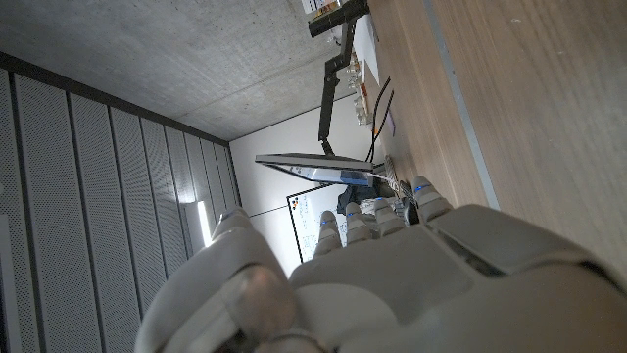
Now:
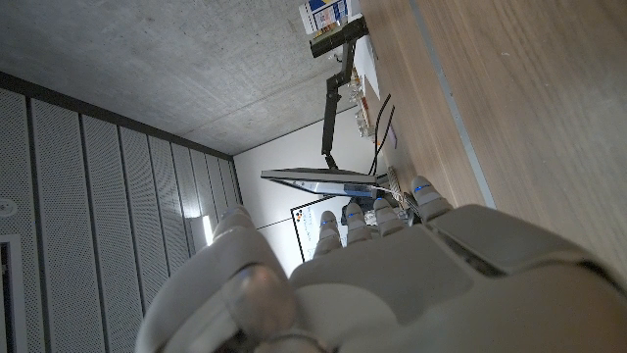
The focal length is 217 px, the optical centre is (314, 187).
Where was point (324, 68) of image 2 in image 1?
[323, 52]
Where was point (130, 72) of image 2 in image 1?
[120, 49]
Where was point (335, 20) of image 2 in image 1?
[335, 0]
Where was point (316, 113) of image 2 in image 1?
[314, 99]
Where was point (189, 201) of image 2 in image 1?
[184, 188]
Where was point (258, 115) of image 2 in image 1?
[254, 99]
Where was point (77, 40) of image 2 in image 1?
[61, 12]
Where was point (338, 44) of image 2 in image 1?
[337, 23]
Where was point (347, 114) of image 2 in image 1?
[345, 101]
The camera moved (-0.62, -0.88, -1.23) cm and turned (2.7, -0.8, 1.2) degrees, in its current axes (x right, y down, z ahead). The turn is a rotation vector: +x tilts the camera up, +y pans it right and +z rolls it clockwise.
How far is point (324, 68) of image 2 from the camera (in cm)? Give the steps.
Same point in image 1: (323, 52)
Lens distortion: small, but non-square pixels can throw off triangulation
Depth ≈ 164.5 cm
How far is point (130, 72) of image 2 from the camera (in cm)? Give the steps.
Same point in image 1: (120, 49)
Lens distortion: small, but non-square pixels can throw off triangulation
Depth ≈ 119.7 cm
